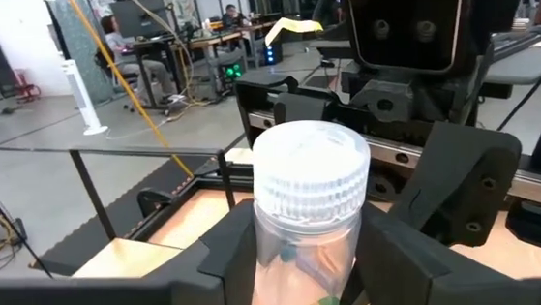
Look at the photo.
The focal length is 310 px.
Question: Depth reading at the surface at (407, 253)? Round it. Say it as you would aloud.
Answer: seven centimetres

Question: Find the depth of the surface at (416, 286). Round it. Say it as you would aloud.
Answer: six centimetres

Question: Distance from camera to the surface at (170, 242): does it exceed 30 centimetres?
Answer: yes

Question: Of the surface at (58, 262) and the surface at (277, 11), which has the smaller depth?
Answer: the surface at (58, 262)

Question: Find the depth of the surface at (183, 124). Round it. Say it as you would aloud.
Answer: three hundred eighty centimetres

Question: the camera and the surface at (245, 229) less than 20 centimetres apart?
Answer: yes

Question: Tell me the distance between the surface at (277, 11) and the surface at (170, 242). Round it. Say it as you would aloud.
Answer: five hundred thirty-nine centimetres

